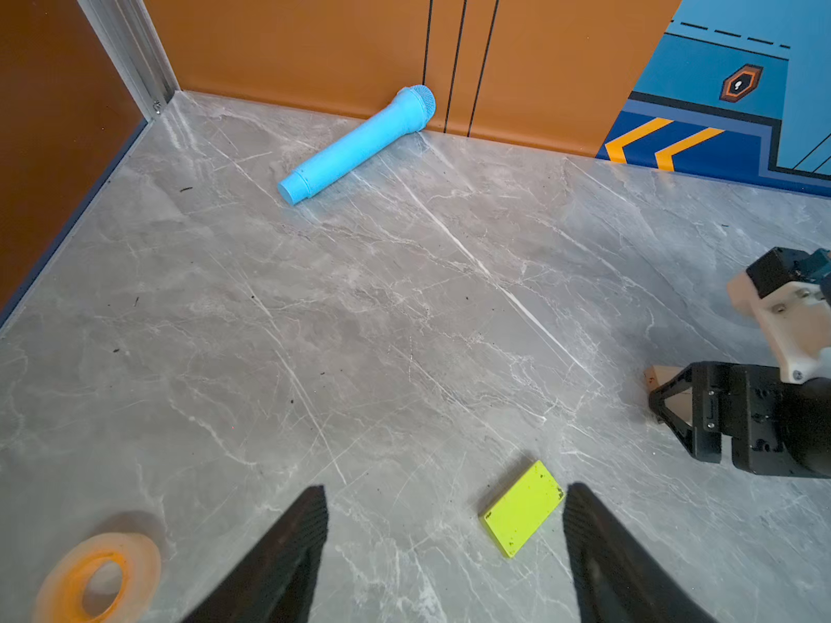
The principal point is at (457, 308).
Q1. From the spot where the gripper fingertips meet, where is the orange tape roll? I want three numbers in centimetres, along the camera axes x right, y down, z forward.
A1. (-21.0, 10.6, 11.6)

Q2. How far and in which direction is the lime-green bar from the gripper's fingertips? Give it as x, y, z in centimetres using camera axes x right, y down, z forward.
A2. (5.6, 8.6, 16.0)

